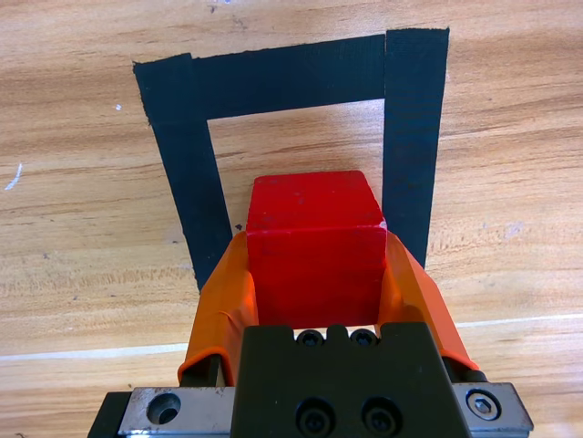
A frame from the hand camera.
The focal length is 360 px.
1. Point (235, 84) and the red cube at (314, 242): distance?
About 60 mm.
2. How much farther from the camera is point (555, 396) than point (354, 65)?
About 86 mm.
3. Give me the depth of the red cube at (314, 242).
About 105 mm.
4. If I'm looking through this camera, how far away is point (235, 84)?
About 120 mm.
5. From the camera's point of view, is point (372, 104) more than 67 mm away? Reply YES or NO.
YES.
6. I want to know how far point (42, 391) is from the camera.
About 202 mm.
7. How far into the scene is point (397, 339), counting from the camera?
About 76 mm.
